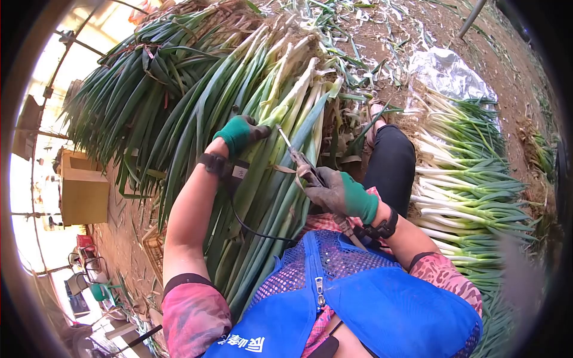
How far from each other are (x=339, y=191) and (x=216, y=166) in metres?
0.22

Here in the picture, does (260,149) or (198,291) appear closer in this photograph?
(198,291)

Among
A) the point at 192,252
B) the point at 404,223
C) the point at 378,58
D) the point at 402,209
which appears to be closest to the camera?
the point at 192,252

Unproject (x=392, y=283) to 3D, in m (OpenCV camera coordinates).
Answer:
(0.131, 0.127, 0.183)

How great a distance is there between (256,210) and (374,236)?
0.845 feet

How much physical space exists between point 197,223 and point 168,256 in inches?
3.09

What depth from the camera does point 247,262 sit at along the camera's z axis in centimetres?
35.2

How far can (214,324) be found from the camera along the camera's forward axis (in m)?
0.16

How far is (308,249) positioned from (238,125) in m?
0.28

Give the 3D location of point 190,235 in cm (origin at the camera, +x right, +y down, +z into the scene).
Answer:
(-16.5, 8.6, 26.4)

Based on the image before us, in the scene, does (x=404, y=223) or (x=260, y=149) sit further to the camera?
(x=260, y=149)

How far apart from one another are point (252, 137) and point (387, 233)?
32.6 centimetres

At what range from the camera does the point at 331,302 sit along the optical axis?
18.7 cm

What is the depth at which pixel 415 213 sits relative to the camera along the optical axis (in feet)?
1.95

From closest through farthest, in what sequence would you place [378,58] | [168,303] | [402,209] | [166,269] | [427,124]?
1. [168,303]
2. [166,269]
3. [402,209]
4. [427,124]
5. [378,58]

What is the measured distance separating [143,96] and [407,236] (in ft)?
2.65

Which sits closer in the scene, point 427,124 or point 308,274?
point 308,274

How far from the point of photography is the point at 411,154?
404 millimetres

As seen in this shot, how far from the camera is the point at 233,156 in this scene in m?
0.34

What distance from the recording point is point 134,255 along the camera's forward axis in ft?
3.83

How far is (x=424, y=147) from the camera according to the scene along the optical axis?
25.82 inches

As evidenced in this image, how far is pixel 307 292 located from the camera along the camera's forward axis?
0.21 m

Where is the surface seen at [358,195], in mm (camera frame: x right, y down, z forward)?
(119, 20, 307)
